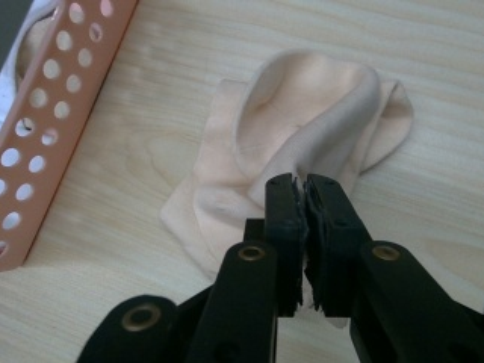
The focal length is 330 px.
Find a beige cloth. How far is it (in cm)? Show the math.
Pixel: (322, 103)
Edge pixels: (160, 214), (379, 79)
Apparent size = sqrt((379 - 160)^2 + (214 - 79)^2) = 257 px
Real size: about 13.2 cm
Depth = focal length * real size / apparent size = 330 * 13.2 / 257 = 16.9 cm
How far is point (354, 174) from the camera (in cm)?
16.6
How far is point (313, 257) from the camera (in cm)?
8.4
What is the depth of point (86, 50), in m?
0.17
